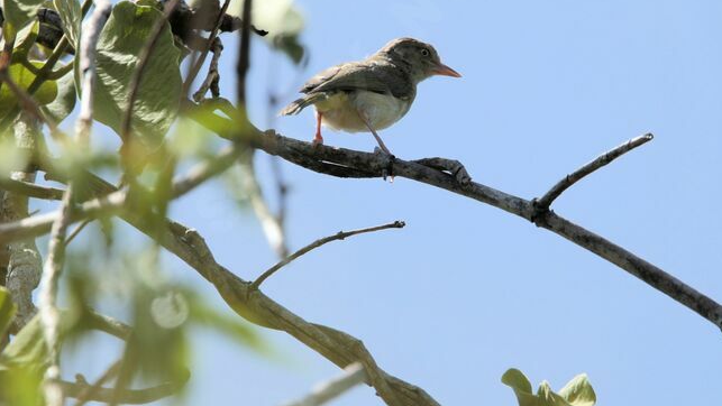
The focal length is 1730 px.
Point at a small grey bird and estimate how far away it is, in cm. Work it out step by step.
Location: (369, 89)
Opposite edges: (280, 113), (438, 58)
Size in the image = sqrt((438 - 280)^2 + (113 - 58)^2) = 167 px
Physical size ≈ 9.5 cm
Depth = focal length * physical size / size in the image = 1730 * 9.5 / 167 = 98.4 cm
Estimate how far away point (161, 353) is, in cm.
44.0
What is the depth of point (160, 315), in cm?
44.5
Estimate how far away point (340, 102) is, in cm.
96.6
